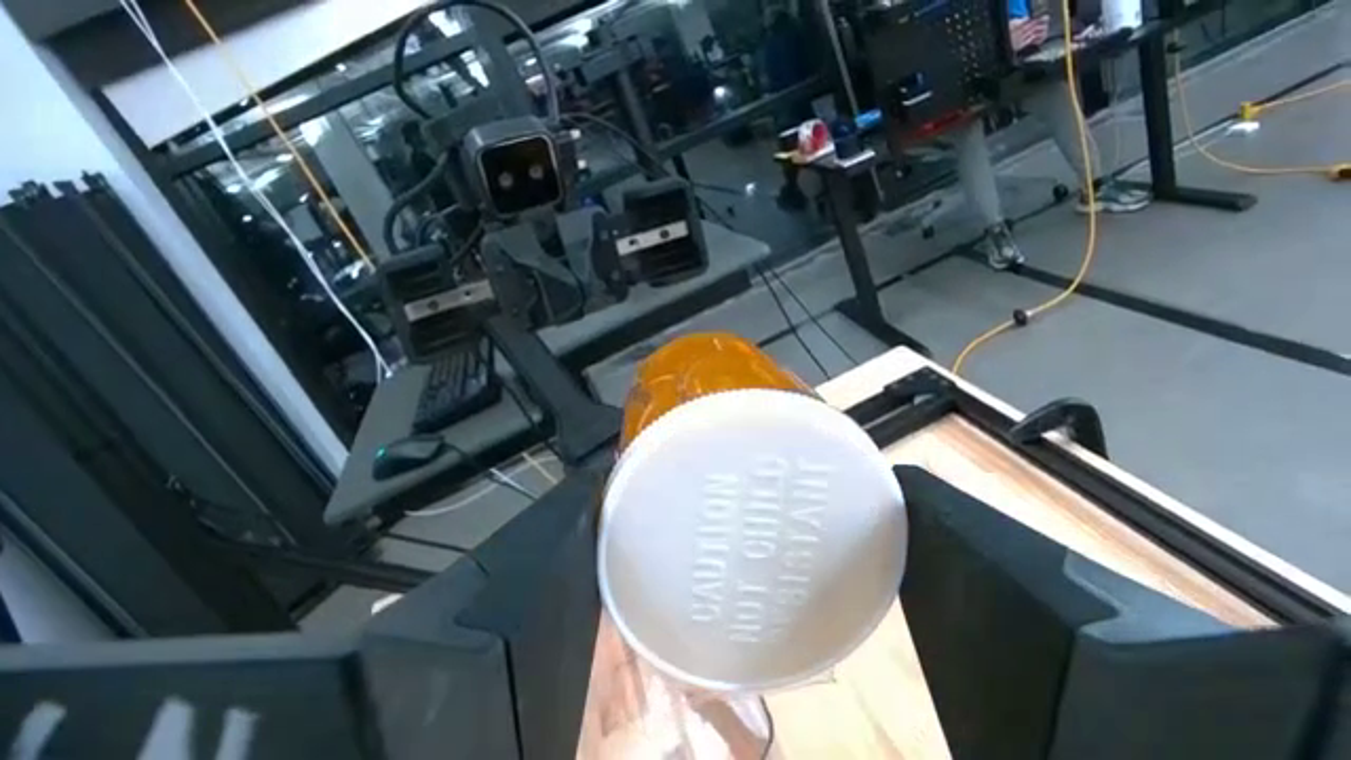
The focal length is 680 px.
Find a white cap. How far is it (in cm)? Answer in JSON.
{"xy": [752, 518], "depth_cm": 9.1}
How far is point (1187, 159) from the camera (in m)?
3.056
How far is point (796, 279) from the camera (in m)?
3.559
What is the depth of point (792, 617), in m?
0.094
